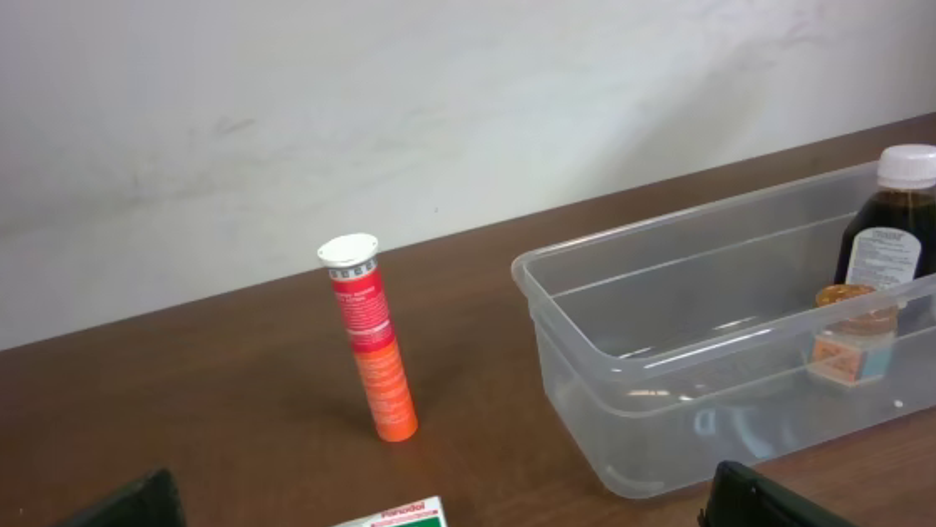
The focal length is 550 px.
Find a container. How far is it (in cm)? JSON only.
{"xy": [676, 317], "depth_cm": 38.4}
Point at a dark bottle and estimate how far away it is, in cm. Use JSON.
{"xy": [891, 240], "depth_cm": 34.8}
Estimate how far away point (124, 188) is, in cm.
55.2
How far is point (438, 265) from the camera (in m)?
0.584
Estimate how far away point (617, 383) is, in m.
0.239
